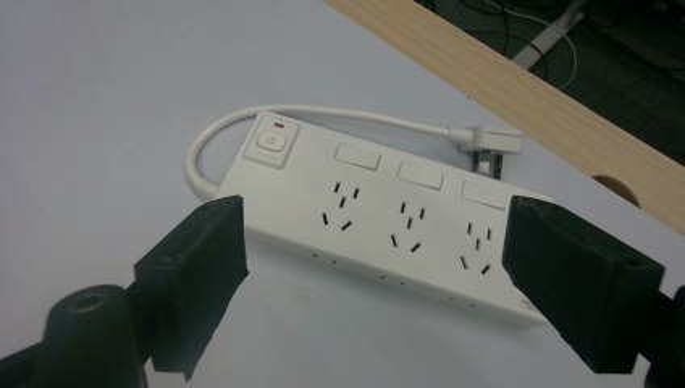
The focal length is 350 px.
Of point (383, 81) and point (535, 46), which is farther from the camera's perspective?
point (535, 46)

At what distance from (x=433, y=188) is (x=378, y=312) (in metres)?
0.088

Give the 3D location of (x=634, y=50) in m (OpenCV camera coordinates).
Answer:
(1.177, -0.574, 1.405)

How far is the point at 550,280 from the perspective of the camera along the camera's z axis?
0.262 feet

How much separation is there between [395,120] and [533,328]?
165 mm

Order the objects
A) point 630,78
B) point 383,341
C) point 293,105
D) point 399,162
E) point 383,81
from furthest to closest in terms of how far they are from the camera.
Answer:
point 630,78
point 383,81
point 293,105
point 399,162
point 383,341

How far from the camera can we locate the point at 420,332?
21.5 centimetres

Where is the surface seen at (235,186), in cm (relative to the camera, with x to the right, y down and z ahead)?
(-6.8, -0.4, 22.2)

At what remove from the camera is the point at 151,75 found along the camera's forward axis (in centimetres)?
28.8

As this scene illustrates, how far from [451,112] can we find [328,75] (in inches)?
4.35

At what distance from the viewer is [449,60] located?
14.03 inches

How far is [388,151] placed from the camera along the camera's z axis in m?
0.245

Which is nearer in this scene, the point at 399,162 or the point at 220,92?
the point at 399,162

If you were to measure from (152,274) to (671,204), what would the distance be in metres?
0.398

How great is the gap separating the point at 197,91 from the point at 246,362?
0.685 ft

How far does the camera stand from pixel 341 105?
0.292 meters

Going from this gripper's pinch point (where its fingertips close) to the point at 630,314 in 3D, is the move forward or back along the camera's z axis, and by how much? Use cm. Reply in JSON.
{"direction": "back", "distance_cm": 4.7}

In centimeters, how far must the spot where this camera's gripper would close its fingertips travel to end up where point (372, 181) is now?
12.1

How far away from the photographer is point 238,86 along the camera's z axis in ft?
0.955

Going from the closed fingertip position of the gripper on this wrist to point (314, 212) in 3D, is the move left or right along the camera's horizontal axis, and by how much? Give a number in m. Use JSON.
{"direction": "left", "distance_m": 0.026}

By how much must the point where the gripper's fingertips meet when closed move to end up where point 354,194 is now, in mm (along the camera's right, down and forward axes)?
(-1, -6, 115)

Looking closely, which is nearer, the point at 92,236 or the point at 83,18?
the point at 92,236

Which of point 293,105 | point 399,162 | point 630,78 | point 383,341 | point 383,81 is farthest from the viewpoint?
point 630,78

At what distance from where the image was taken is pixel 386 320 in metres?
0.217

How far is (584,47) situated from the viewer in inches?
54.68

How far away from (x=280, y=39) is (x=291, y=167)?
6.02 inches

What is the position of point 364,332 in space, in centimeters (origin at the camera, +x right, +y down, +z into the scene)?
(1.4, 8.4, 21.2)
